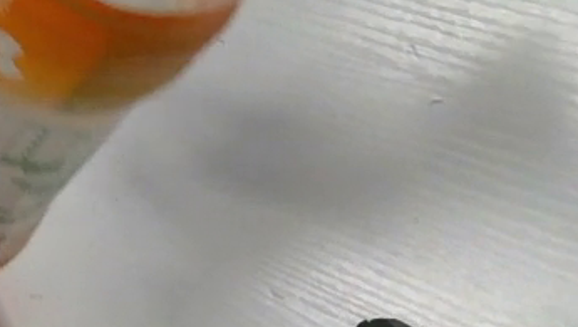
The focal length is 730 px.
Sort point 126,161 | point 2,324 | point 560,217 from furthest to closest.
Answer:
point 2,324, point 126,161, point 560,217

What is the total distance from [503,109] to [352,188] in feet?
0.217

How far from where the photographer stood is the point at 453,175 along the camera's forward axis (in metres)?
0.297

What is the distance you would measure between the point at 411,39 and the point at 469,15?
23 mm

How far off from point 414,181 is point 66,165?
0.167 m

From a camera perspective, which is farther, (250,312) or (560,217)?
(250,312)

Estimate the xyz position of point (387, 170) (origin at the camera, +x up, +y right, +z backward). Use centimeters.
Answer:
(-0.3, 3.9, -31.0)

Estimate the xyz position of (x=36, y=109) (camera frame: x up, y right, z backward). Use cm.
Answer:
(1.1, -5.2, -14.3)

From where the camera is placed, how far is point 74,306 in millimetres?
396

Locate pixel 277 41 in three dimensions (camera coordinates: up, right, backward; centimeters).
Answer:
(5.5, -0.7, -33.7)

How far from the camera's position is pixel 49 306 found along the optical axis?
40.7cm

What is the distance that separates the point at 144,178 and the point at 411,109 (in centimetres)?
14.2

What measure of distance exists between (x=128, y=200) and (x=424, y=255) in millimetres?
160

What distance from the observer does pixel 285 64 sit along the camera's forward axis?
0.335m

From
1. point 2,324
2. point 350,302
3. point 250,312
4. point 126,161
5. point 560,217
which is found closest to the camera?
point 560,217

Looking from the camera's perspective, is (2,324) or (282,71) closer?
(282,71)

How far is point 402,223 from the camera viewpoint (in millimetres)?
306

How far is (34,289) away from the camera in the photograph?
414mm

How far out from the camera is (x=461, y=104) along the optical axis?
29.7 cm

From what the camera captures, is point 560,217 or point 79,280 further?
point 79,280

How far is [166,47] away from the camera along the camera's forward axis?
0.136 metres

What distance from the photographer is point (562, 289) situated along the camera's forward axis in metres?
0.277
